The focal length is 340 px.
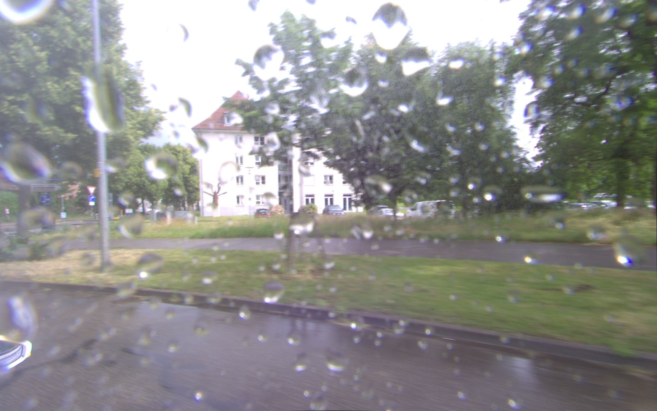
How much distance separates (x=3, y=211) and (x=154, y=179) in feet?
77.4

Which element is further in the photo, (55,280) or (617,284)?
(55,280)

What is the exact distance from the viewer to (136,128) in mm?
10826

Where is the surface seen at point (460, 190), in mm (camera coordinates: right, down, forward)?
(7747, -1220, 19755)

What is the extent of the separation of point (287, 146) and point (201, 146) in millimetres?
43203

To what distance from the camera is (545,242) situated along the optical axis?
1097 cm

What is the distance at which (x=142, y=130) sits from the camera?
11.4 meters

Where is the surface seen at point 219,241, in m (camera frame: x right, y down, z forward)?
(-4.51, 1.19, 13.86)

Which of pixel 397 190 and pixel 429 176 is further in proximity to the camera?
pixel 397 190

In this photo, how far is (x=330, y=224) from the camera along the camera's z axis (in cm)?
1589

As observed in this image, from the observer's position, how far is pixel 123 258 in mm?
10003

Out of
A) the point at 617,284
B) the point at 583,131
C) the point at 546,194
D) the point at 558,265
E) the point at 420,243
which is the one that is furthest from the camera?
the point at 546,194

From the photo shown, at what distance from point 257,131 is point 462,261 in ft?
18.7

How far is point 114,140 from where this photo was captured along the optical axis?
10287 millimetres

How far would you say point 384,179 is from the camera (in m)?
14.4

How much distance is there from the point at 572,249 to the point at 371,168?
7911mm

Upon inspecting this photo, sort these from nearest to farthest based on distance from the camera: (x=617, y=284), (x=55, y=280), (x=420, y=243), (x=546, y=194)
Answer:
(x=617, y=284), (x=55, y=280), (x=420, y=243), (x=546, y=194)

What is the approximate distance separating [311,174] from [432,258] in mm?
41924

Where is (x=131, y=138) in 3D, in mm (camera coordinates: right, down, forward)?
(-5982, -2127, 10158)

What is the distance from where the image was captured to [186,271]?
7773 millimetres

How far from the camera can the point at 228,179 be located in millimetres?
47152

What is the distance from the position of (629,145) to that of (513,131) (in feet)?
17.5

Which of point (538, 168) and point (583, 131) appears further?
point (538, 168)
